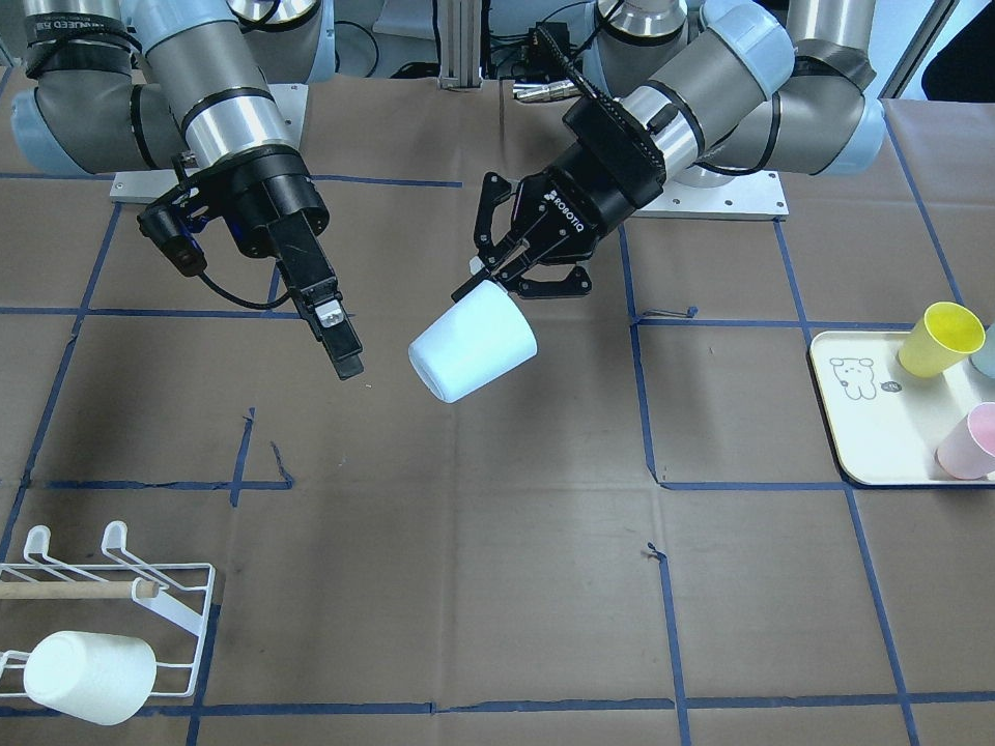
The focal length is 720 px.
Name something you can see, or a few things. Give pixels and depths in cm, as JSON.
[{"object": "pink plastic cup", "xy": [992, 438], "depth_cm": 87.6}, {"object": "yellow plastic cup", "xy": [949, 334], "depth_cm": 93.8}, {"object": "wooden rack rod", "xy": [131, 587], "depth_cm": 60.9}]
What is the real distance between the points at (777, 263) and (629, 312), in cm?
24.3
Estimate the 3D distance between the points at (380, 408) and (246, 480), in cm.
17.8
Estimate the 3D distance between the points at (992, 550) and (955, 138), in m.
0.73
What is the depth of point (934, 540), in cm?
85.3
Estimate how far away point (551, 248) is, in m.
0.58
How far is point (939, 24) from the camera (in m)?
1.77
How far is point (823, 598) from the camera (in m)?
0.81
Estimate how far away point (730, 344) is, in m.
0.98
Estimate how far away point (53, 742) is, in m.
0.70
